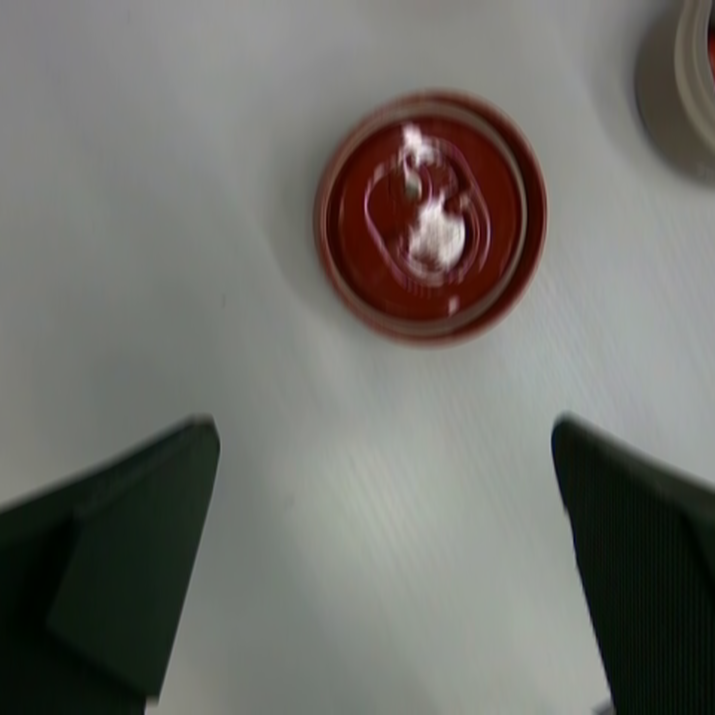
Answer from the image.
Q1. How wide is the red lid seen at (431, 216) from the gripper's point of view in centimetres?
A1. 11.4

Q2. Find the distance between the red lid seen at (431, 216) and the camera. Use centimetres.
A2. 28.3

